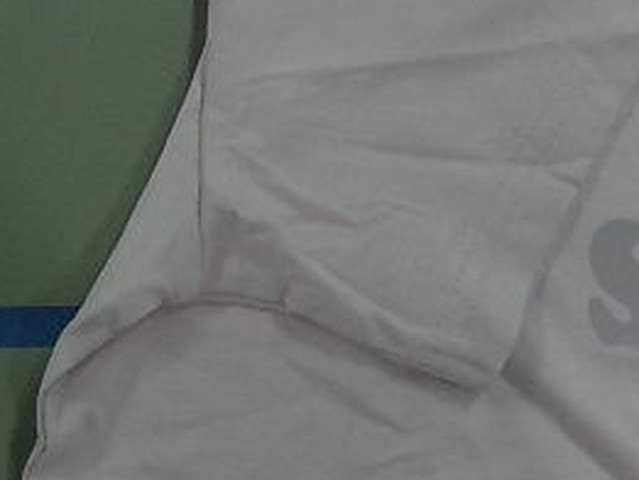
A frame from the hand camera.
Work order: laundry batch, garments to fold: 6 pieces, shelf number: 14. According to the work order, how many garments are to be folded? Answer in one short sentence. The work order says 6 pieces are to be folded.
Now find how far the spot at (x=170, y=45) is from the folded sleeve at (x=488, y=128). 9.1 centimetres.
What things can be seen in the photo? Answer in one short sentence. There is a wrinkled pale garment with part of a grey printed mark, lying on a green surface with a blue stripe.
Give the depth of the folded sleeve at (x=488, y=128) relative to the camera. 31.9 centimetres.
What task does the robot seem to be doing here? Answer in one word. Folding
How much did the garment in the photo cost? I can't tell from the photo how much the garment cost.
